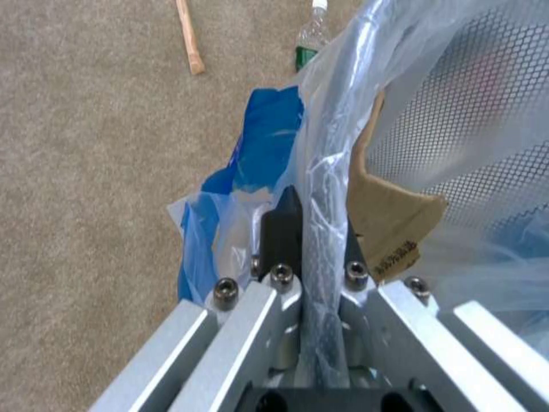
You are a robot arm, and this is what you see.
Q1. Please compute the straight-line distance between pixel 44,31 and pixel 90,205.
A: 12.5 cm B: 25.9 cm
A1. B

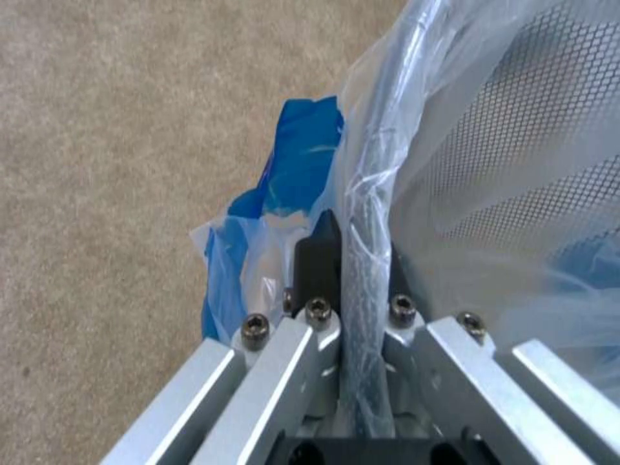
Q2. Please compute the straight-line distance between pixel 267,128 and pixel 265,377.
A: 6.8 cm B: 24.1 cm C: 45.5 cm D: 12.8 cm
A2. C

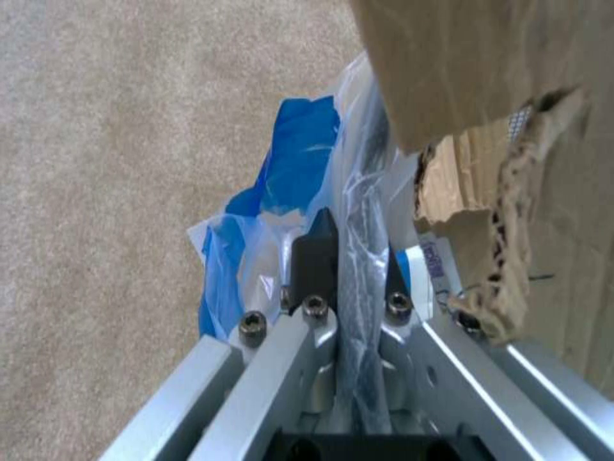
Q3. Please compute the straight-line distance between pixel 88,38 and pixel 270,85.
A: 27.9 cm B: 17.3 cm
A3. A

